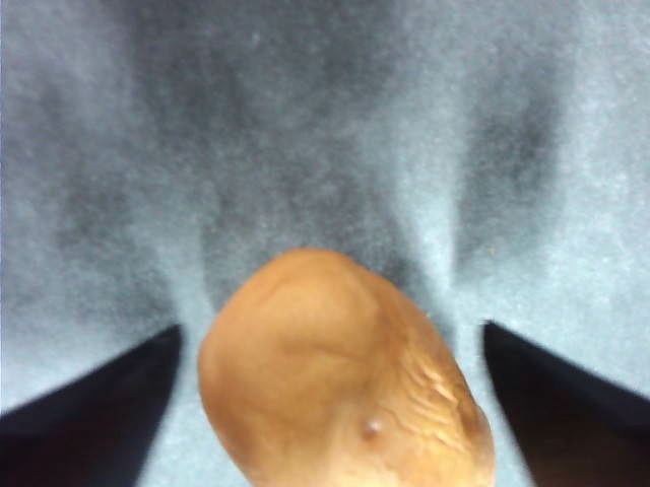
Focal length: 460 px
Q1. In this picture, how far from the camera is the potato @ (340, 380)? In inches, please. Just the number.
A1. 3.7

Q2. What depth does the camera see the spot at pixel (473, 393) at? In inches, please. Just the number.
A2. 6.4

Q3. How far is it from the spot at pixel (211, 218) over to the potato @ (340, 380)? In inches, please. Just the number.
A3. 2.4

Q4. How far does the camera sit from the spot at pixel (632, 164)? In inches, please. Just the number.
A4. 6.1

